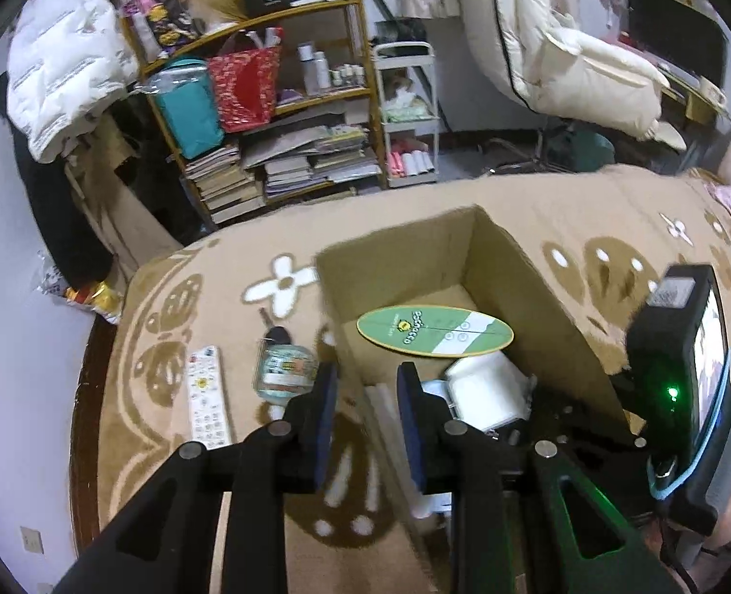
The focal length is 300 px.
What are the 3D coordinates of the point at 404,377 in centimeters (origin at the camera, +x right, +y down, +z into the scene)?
(1.5, 3.0, 10.9)

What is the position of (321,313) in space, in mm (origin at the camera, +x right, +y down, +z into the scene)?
(-47, 18, 318)

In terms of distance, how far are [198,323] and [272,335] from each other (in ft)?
0.395

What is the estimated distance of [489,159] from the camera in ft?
3.925

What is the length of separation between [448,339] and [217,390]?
22.5cm

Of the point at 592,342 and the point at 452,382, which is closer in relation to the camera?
the point at 452,382

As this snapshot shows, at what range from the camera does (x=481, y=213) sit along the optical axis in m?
0.226

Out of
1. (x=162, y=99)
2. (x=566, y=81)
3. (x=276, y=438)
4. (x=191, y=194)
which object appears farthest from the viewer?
(x=191, y=194)

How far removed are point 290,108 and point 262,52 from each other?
237mm

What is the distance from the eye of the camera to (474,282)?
0.283 m

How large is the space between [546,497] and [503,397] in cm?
16.7

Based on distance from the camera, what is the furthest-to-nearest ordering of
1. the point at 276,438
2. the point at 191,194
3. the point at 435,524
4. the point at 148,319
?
the point at 191,194 > the point at 148,319 > the point at 435,524 > the point at 276,438

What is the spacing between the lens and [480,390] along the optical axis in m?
0.208

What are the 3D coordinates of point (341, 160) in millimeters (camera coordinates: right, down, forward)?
(-88, -500, 1014)

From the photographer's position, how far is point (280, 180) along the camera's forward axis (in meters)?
0.987

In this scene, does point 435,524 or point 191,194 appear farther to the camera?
point 191,194

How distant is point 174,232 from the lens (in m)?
0.974

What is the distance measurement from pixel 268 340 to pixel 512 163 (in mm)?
1166

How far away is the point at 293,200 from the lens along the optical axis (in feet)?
3.468

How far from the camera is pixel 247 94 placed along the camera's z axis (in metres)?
0.655

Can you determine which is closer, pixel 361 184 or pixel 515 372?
pixel 515 372

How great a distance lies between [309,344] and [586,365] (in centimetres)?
25.0

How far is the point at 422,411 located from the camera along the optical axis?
0.088m
